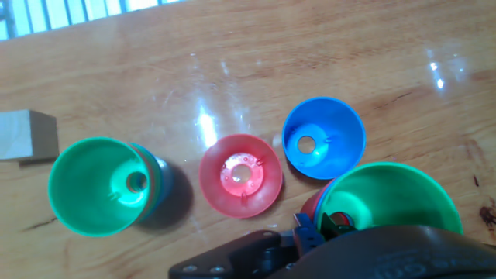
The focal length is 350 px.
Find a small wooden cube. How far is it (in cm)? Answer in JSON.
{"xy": [28, 127], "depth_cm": 35.9}
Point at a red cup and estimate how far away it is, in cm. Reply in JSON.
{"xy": [238, 198], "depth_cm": 39.5}
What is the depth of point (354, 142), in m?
0.341
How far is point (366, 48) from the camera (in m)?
0.422
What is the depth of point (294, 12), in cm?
42.5
